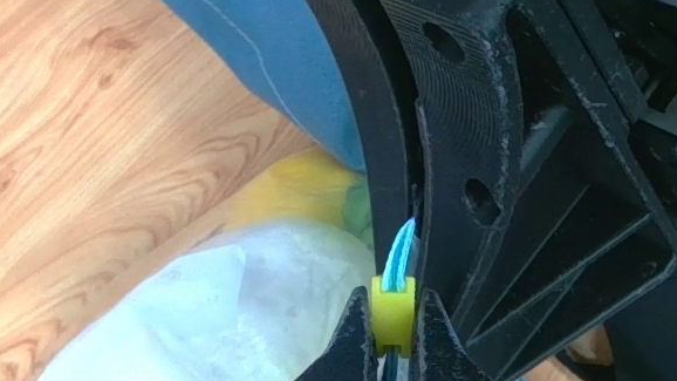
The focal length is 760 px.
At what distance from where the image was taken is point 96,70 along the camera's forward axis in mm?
393

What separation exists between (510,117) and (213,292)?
0.14 metres

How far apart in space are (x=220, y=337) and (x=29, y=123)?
0.733ft

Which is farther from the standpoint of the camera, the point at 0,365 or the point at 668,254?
the point at 0,365

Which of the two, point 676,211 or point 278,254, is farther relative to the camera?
point 278,254

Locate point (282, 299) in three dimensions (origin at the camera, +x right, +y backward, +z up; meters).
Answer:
(-0.016, -0.231, -0.033)

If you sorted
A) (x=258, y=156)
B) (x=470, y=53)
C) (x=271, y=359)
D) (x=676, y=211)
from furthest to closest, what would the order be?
1. (x=258, y=156)
2. (x=271, y=359)
3. (x=676, y=211)
4. (x=470, y=53)

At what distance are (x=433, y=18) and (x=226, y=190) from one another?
0.28 metres

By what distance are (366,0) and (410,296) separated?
5.3 cm

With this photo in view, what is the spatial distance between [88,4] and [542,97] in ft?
1.06

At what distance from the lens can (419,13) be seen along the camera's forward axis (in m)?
0.11

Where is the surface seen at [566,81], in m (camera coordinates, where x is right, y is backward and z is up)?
(0.035, -0.115, 0.017)

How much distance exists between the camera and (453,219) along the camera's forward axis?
140 millimetres

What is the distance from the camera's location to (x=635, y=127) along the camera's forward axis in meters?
0.13

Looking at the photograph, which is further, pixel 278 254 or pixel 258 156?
pixel 258 156

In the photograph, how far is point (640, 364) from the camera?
29.8cm

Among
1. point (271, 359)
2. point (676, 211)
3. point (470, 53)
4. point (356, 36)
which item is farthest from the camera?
point (271, 359)

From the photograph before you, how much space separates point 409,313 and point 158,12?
0.966 ft

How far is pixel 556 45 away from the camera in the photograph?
10.8cm

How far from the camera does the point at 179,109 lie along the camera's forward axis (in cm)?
38.6

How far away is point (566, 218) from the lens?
15.7cm

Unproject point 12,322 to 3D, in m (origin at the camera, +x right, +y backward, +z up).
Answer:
(-0.166, -0.400, -0.068)

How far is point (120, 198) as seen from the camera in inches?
15.39
